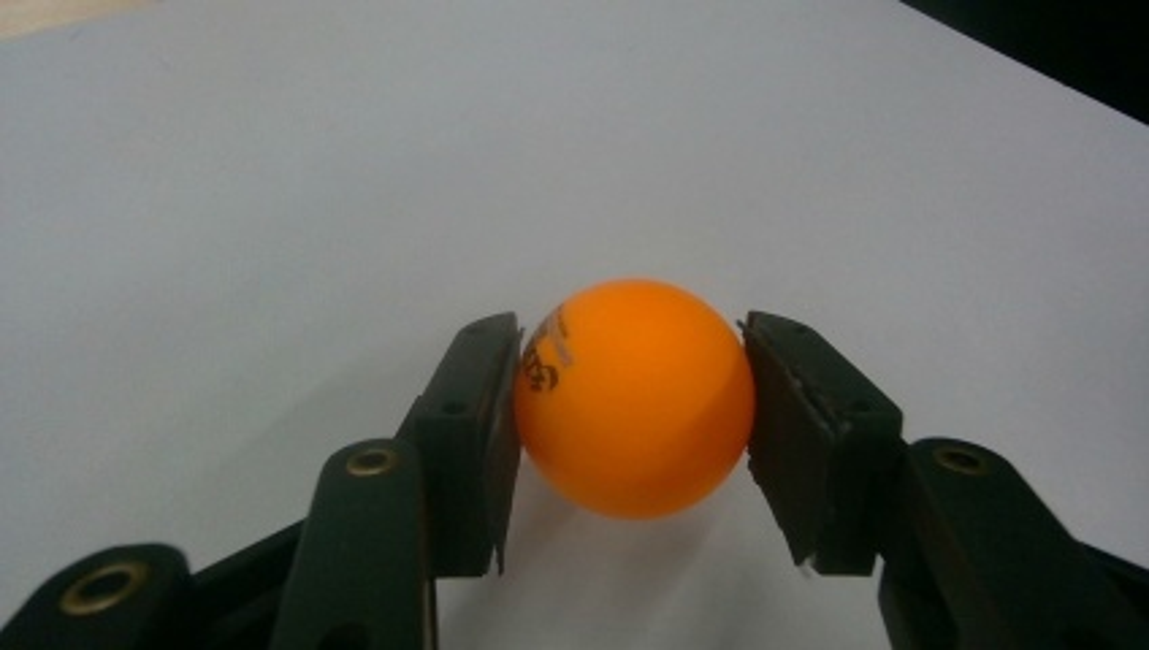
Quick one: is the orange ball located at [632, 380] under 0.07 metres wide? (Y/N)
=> Y
